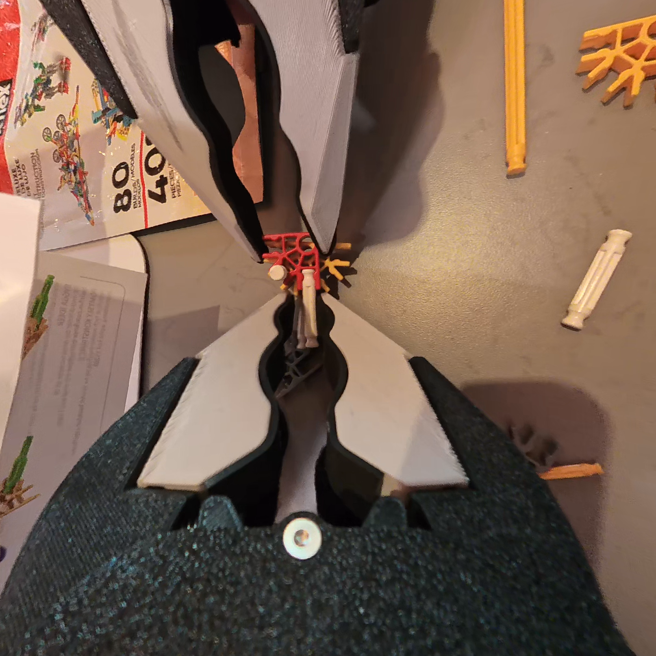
the spot at [75, 124] observed depth - 22.1 cm
the orange fan connector at pixel [645, 55] distance from viewpoint - 10.8 cm
the grey connector at pixel [531, 444] z-depth - 11.8 cm
